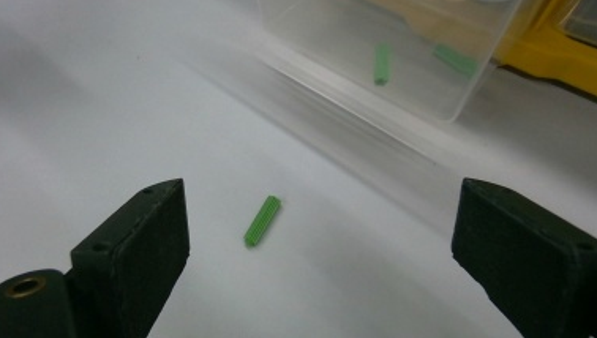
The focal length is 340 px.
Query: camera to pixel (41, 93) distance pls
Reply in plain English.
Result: The distance between the lens and pixel (41, 93) is 21.4 cm.
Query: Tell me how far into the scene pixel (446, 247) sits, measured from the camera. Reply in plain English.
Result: The depth at pixel (446, 247) is 14.9 cm.
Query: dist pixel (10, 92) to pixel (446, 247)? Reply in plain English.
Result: A straight line from pixel (10, 92) to pixel (446, 247) would be 27.1 cm long.
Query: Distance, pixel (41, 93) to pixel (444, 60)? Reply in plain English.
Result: The real-world distance between pixel (41, 93) and pixel (444, 60) is approximately 24.6 cm.
